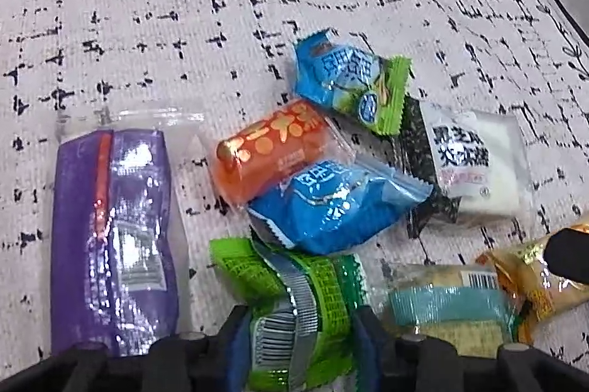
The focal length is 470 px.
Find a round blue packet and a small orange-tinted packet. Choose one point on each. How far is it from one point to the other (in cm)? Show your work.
Round blue packet: at (332, 206), depth: about 16.4 cm
Small orange-tinted packet: at (276, 147), depth: about 17.4 cm
Offset in the image plane: about 3.0 cm
Depth offset = 17.4 - 16.4 = 1.0 cm
Distance = sqrt(offset in the image plane^2 + depth offset^2) = sqrt(3.0^2 + 1.0^2) = 3.2 cm
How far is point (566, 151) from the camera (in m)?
0.254
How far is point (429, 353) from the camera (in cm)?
9.3
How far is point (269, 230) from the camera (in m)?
0.163
